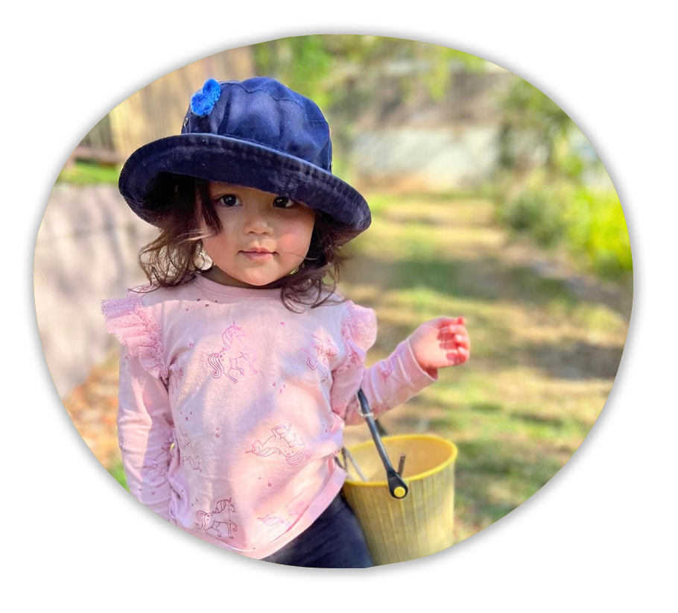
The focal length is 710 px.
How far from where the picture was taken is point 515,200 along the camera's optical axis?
8531 mm

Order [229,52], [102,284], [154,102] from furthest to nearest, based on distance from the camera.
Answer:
[229,52] > [154,102] > [102,284]

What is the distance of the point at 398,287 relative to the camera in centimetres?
584

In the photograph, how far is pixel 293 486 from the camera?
1329 mm

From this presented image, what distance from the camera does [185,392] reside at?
1.28m

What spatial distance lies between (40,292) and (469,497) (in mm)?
1808

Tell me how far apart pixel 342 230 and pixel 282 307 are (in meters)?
0.19

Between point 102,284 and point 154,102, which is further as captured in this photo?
point 154,102

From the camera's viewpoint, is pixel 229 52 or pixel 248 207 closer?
pixel 248 207

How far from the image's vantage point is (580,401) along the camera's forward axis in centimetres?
362

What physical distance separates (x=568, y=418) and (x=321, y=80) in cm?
583

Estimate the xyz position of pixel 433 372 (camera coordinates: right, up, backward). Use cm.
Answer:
(20, -14, -147)

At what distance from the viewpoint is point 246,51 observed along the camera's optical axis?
637cm

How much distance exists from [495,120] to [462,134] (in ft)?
2.25

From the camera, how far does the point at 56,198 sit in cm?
293

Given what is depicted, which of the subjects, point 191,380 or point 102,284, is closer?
point 191,380

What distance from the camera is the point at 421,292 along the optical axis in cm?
561

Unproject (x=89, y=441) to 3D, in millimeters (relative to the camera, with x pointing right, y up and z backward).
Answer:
(-1000, -540, -2832)

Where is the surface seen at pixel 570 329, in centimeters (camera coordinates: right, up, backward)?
(157, -15, -478)

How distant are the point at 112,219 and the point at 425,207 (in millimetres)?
7983

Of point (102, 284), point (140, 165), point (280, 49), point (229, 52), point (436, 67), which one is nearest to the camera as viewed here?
point (140, 165)

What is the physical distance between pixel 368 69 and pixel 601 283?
7.49 metres

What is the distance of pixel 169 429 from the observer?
53.2 inches
